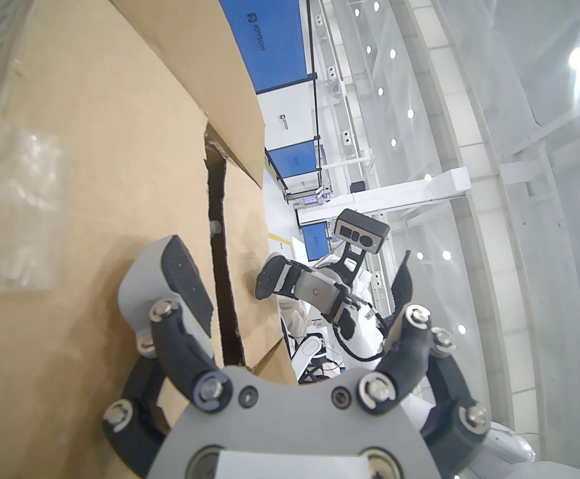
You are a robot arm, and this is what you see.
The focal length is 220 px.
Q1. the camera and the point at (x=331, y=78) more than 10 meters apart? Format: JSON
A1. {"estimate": false}

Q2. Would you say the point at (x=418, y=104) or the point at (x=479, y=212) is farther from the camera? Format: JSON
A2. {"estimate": "point at (x=418, y=104)"}

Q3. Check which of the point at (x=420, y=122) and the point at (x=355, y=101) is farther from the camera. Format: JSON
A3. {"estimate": "point at (x=355, y=101)"}

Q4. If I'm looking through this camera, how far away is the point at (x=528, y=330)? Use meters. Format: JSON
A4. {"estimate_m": 3.81}

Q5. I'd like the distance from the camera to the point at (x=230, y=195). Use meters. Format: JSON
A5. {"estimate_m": 0.25}

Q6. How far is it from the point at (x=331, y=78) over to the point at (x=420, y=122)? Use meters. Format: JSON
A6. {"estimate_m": 2.61}

